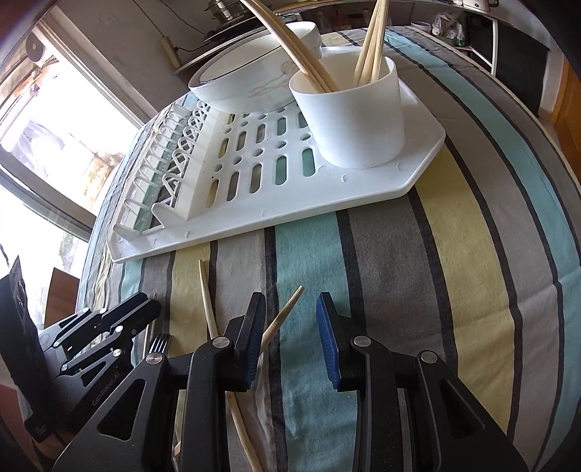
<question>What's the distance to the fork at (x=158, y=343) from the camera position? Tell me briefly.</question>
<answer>In this image, the depth of the fork at (x=158, y=343) is roughly 15.5 cm.</answer>
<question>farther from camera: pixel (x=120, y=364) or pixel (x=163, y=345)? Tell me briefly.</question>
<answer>Of the two, pixel (x=120, y=364) and pixel (x=163, y=345), the farther is pixel (x=163, y=345).</answer>
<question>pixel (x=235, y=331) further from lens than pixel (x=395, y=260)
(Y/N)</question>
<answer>N</answer>
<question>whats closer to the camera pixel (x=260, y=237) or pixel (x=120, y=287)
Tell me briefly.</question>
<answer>Of the two, pixel (x=260, y=237) and pixel (x=120, y=287), the one nearest the camera is pixel (x=260, y=237).</answer>
